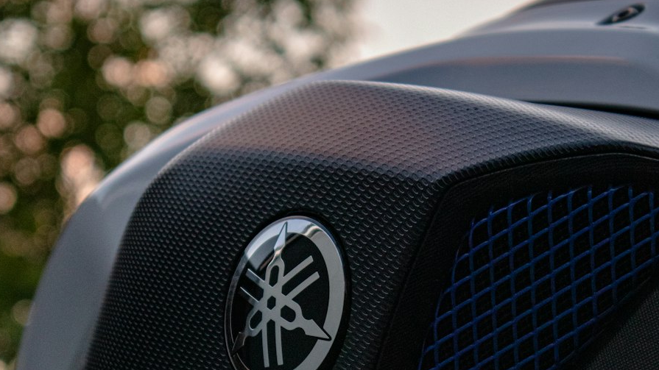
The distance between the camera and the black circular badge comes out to 501 millimeters.
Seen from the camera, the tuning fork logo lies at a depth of 502 millimeters.
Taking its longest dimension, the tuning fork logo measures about 44 millimeters.
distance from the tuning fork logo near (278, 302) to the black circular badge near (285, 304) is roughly 3 millimeters
